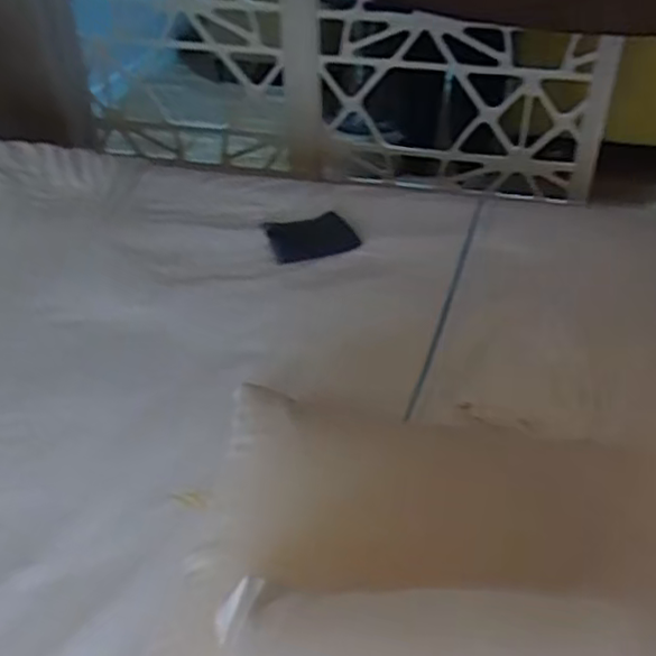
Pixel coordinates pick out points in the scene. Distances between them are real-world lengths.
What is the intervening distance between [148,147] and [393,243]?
51.45 inches

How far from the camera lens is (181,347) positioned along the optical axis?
100.7 centimetres

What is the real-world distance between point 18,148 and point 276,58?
35.36 inches

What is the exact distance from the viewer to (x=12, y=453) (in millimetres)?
885

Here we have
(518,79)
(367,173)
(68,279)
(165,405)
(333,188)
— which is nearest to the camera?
(165,405)

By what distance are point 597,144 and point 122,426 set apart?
2.031 metres

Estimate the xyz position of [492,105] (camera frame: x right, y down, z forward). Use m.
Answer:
(0.497, -0.669, 2.194)

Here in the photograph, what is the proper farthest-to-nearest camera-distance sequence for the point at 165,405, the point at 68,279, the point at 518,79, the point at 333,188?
1. the point at 518,79
2. the point at 333,188
3. the point at 68,279
4. the point at 165,405

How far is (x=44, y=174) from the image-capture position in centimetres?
147.9

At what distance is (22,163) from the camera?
1474mm

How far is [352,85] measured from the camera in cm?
215.5

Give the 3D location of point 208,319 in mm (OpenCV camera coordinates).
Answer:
(-177, -13, 1071)

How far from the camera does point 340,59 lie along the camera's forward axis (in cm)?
200.5

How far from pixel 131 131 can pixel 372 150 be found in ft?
2.483

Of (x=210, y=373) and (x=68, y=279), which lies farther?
(x=68, y=279)

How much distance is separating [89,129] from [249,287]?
1.373 meters

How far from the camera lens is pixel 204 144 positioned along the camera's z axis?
7.448ft

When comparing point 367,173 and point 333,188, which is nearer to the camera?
point 333,188

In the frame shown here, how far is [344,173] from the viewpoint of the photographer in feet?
7.832

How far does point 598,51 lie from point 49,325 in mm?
1708

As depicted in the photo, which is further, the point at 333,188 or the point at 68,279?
the point at 333,188

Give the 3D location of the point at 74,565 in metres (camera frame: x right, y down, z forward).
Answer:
(-0.266, 0.249, 0.757)

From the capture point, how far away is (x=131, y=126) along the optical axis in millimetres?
2236
